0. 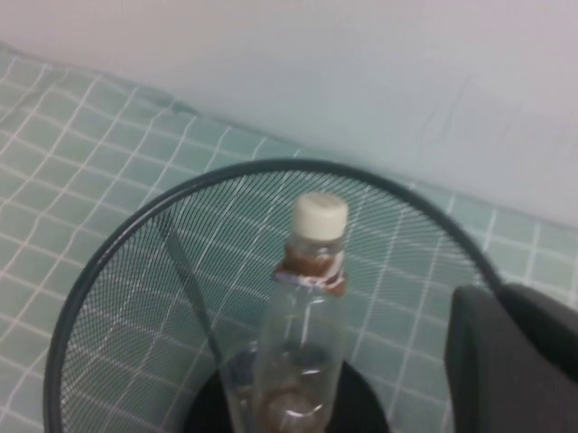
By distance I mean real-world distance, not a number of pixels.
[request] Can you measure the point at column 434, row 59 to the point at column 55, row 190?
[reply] 19.0 inches
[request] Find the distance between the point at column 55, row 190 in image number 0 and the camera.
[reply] 27.7 inches
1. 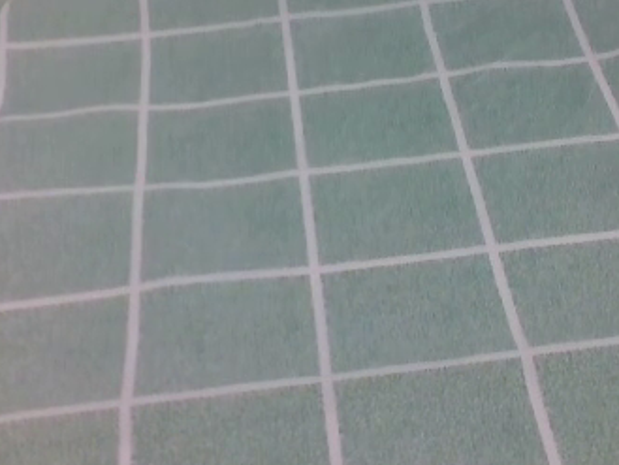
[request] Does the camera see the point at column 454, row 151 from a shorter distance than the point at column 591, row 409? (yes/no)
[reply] no
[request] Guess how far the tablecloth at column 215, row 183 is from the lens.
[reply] 12.8 inches
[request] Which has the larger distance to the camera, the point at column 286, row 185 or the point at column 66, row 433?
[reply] the point at column 286, row 185
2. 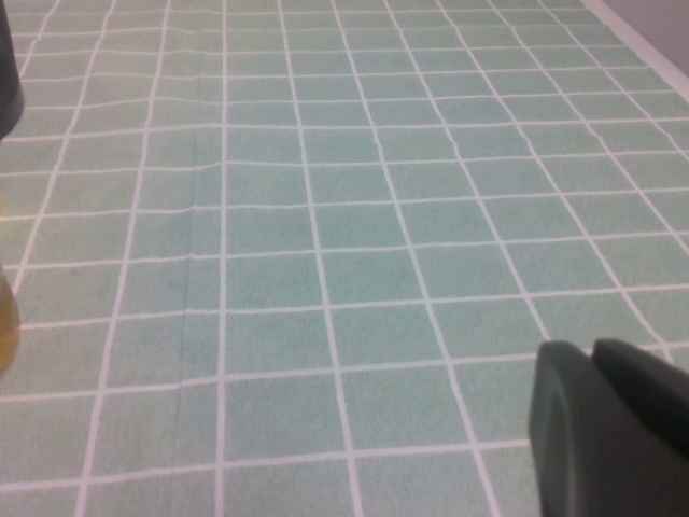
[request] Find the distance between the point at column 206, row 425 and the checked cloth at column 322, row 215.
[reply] 5.7 inches
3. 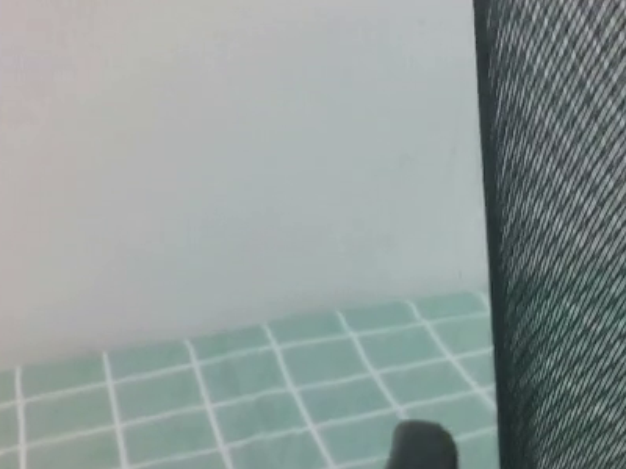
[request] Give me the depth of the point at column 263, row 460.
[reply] 18.8 inches
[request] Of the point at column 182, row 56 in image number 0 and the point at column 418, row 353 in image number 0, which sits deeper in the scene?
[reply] the point at column 182, row 56 in image number 0
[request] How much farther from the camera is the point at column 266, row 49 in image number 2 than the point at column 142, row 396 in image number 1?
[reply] 9.1 inches
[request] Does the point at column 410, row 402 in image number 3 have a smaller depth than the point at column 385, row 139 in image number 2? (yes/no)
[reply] no
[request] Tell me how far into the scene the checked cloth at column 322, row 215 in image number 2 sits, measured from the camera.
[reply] 14.1 inches
